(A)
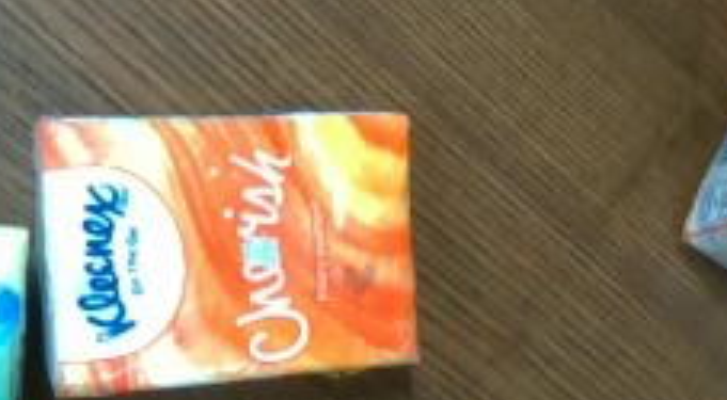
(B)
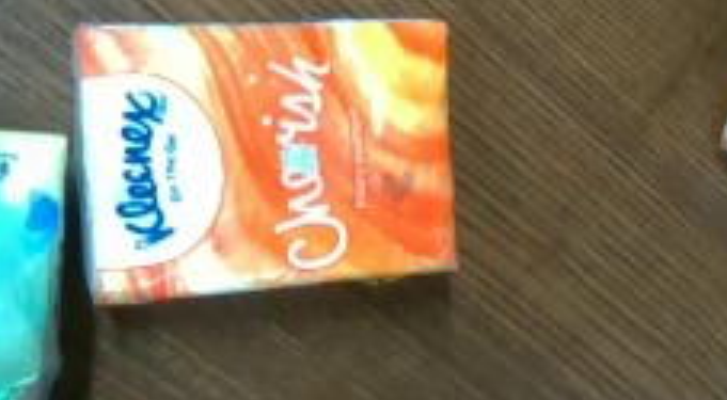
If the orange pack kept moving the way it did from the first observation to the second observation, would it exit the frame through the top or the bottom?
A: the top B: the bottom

A: the top

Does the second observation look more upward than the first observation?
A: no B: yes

A: no

